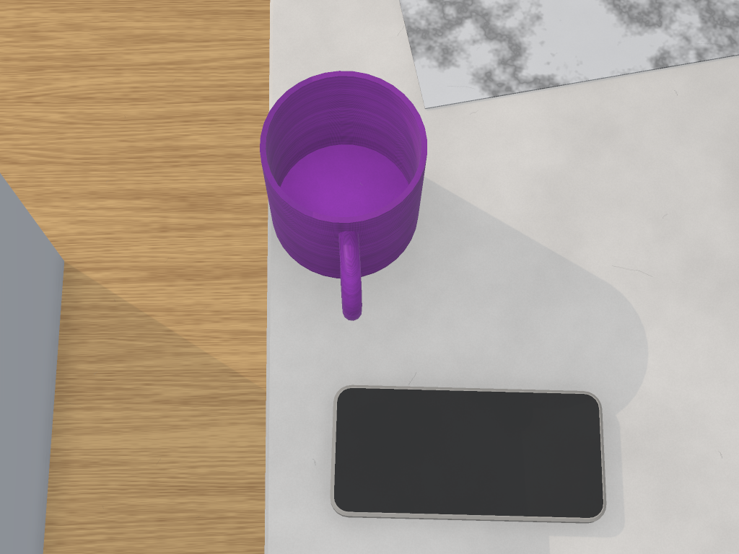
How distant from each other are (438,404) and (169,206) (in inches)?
43.08

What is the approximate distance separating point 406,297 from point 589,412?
116 mm

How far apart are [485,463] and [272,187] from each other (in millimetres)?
180

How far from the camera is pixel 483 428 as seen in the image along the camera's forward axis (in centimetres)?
58.2

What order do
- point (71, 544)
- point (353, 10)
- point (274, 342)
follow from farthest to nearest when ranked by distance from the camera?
point (71, 544) > point (353, 10) > point (274, 342)

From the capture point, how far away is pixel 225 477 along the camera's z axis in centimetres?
149.0

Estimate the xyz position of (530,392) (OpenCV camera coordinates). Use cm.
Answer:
(8.5, 6.1, 58.9)

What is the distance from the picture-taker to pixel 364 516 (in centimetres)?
56.8

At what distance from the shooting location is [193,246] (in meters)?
1.60

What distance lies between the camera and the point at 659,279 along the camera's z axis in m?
0.62

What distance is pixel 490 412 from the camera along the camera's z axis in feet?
1.92

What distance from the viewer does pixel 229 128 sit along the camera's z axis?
1.66 m

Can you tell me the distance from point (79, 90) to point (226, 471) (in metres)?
0.62

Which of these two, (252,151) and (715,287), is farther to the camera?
(252,151)

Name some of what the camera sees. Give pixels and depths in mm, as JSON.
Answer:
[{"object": "mug", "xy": [344, 172], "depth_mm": 633}]

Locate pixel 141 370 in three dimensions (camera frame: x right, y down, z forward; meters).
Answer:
(-0.315, 0.129, 1.537)

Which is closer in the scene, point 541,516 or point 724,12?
point 541,516

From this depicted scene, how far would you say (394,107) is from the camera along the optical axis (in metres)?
0.57
